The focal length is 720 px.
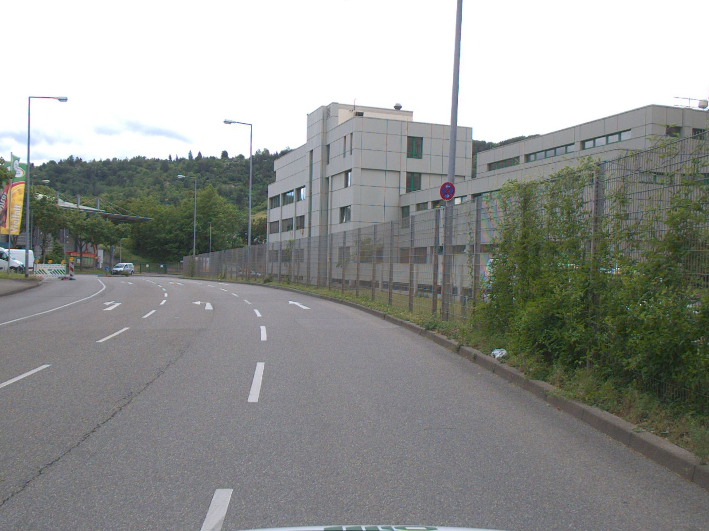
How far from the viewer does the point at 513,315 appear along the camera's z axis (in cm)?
1144

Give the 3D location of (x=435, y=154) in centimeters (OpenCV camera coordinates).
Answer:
(848, -1112, 7509)

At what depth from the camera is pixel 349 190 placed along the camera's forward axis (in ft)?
243

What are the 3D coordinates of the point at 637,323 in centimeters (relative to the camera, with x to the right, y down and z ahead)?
(290, 57, 736)

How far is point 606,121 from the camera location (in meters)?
51.4

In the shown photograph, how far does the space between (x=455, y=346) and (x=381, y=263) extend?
1068cm

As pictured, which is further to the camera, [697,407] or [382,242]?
[382,242]

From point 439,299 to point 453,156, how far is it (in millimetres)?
60799

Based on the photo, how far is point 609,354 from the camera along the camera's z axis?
8.16 metres

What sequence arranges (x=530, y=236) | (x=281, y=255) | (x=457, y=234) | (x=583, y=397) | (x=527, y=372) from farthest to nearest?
(x=281, y=255) > (x=457, y=234) > (x=530, y=236) > (x=527, y=372) > (x=583, y=397)

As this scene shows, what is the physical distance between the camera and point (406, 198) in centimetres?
7254

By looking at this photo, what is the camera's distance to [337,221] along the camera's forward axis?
3039 inches

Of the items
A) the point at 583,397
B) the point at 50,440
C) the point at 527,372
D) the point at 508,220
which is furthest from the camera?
the point at 508,220

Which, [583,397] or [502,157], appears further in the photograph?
[502,157]

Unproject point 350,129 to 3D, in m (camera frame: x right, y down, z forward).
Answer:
(-0.45, -13.39, 73.60)

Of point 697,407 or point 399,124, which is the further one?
point 399,124

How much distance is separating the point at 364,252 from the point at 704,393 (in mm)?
19884

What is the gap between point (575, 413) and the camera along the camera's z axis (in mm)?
7405

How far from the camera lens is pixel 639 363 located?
24.0 feet

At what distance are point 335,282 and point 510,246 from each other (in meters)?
19.3

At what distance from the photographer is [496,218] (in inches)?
497

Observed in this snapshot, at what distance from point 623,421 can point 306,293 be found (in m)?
27.9

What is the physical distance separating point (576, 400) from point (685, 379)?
1.34 m
